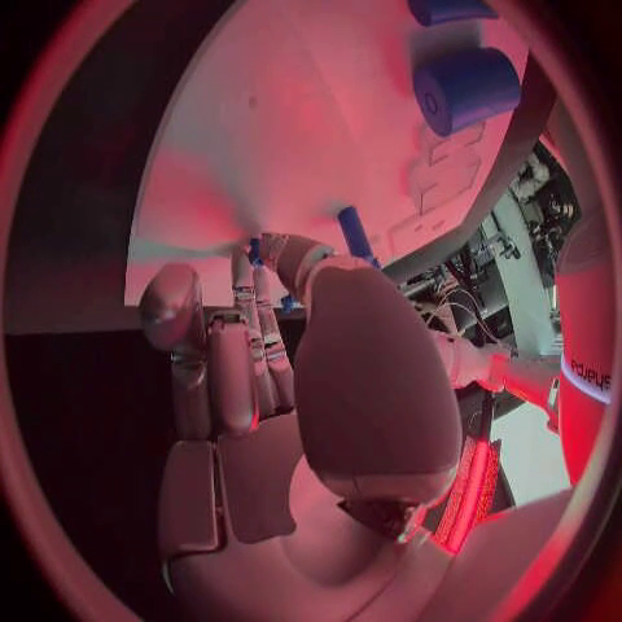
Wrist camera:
Give the pixel coordinates of a small blue peg. Write absent for anything that's not in the picture.
=> (357,233)
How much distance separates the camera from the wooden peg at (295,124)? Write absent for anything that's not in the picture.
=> absent
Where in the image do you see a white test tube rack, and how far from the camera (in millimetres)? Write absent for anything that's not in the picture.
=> absent
